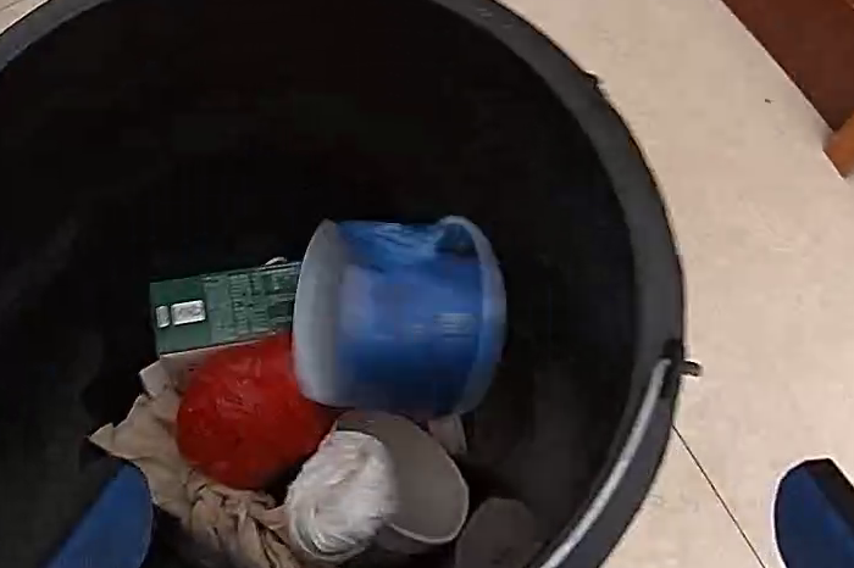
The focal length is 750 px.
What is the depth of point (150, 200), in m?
0.318
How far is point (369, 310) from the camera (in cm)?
26.5
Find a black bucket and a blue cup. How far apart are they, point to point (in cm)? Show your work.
Black bucket: at (178, 118), depth ≈ 28.9 cm
Blue cup: at (401, 311), depth ≈ 26.6 cm
Gap in the image plane ≈ 12.1 cm
Depth gap = 28.9 - 26.6 = 2.3 cm
Straight-line distance = √(gap in the image plane² + depth gap²) = √(12.1² + 2.3²) = 12.3 cm
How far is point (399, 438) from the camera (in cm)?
32.9
